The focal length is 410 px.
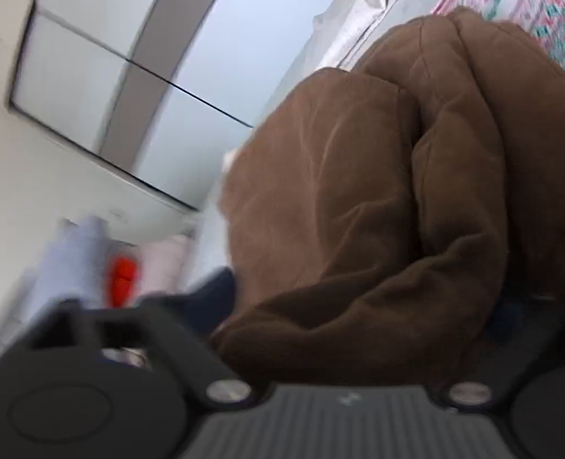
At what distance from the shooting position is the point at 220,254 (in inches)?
38.14

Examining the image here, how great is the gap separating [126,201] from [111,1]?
120.1 cm

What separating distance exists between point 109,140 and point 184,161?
0.531 metres

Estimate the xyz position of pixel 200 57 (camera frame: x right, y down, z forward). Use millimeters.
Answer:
(-469, -909, 2065)

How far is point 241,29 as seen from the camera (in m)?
1.957

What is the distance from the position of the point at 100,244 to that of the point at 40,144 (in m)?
1.503

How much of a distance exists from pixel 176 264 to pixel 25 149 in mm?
1611

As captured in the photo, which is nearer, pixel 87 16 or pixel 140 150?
pixel 87 16

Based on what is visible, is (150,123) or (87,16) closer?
(87,16)

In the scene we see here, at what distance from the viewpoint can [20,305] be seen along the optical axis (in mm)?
1582

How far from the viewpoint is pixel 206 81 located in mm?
2154

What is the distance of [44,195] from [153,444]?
8.197ft

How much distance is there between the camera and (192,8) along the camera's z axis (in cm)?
189.6

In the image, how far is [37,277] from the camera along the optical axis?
1323 millimetres

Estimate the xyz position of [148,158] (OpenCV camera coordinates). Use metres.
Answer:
(-0.865, -0.427, 2.509)

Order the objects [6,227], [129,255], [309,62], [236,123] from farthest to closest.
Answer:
[236,123], [6,227], [129,255], [309,62]

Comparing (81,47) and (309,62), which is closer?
(309,62)

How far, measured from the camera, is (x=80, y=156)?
2.489 m

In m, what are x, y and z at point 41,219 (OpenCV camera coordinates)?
(-1.346, -0.014, 2.016)

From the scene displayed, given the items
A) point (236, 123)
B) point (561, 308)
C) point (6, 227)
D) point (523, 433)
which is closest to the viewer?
point (523, 433)

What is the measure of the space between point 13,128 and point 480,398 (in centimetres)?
294.7

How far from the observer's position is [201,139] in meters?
2.388

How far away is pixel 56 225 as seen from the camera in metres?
2.049
